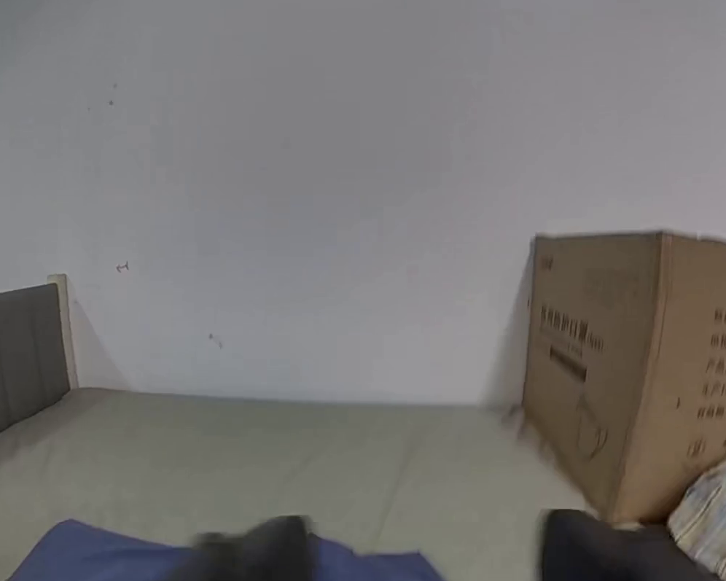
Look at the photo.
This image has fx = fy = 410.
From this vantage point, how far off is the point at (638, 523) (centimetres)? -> 53.2 centimeters
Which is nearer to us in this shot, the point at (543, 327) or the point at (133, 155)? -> the point at (543, 327)
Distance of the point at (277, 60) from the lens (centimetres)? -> 111.0 centimeters
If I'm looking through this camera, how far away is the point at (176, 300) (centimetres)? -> 120.3 centimeters
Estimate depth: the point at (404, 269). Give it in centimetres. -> 113.9 centimeters
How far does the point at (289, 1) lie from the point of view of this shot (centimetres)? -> 108.9 centimeters
